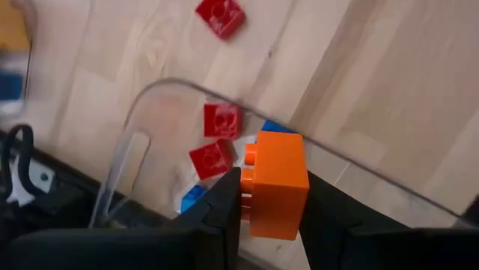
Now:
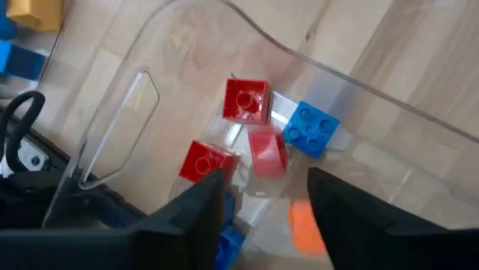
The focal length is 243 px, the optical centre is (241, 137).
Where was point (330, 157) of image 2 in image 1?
hidden
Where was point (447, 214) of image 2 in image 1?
[377, 193]
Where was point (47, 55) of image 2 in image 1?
[24, 74]
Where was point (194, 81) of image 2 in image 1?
[174, 95]
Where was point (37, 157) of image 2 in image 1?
[45, 174]
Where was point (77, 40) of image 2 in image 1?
[51, 56]
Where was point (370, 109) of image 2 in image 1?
[323, 117]
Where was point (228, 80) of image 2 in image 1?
[205, 105]
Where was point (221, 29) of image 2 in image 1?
[192, 46]
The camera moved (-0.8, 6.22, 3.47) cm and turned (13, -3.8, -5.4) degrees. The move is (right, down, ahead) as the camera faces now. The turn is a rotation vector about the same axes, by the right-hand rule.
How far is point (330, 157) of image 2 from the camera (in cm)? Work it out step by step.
Match in image 1: hidden, so can't triangulate
Estimated depth: about 19.2 cm
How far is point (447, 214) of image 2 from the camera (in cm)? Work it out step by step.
Match in image 1: (377, 193)
Lens distortion: small
Without the rotation = (377, 193) rotated by (-13, 3.8, 5.4) degrees = (404, 275)
Shift in y = 275 - 214 = 61 px
Pixels from centre = 275 - 137 = 138 px
Depth = (focal length * move down - pixels from centre * move ahead) / shift = (243 * 6.22 - 138 * 3.47) / 61 = (1511.46 - 478.86) / 61 = 1032.6 / 61 = 16.9 cm
